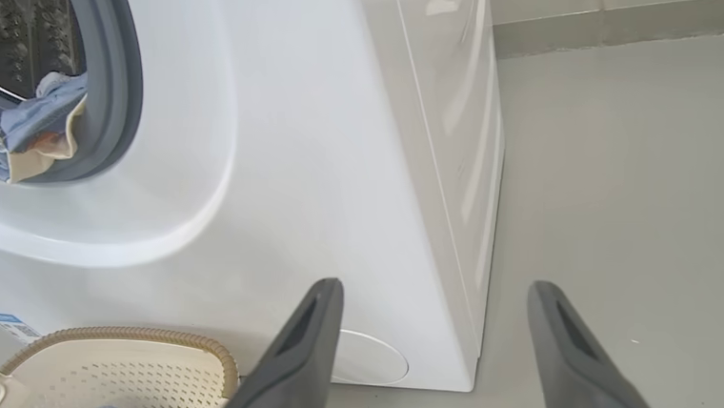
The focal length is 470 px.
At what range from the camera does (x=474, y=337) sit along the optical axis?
0.441 metres

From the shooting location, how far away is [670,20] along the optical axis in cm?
75.1

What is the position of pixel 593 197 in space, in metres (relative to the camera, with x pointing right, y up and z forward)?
(0.302, 0.009, 0.578)

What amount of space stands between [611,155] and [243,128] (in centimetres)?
54.1

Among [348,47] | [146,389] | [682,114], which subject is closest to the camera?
[348,47]

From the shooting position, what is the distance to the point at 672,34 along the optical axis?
76.1cm

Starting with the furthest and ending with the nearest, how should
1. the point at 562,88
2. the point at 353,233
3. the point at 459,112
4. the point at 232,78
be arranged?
the point at 562,88 > the point at 459,112 > the point at 353,233 > the point at 232,78

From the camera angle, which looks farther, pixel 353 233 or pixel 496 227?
pixel 496 227

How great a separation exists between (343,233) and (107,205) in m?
0.208

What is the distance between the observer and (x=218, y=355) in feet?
1.376

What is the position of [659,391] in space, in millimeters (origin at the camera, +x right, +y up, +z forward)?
(272, -172, 393)

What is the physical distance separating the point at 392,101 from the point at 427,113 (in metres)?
0.060

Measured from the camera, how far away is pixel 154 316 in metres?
0.483

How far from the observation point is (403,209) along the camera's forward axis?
0.933ft

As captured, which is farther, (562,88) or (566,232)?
(562,88)

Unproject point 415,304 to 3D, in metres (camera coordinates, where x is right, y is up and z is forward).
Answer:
(0.042, -0.077, 0.356)

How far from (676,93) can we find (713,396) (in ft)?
1.573

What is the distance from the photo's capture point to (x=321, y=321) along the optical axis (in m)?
0.086

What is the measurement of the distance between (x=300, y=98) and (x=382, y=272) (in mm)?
144

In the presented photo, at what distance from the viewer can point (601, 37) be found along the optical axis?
806 millimetres

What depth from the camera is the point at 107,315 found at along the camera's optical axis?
50.7 cm

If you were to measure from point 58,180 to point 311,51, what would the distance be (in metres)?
0.270

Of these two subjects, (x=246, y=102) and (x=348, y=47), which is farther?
(x=246, y=102)
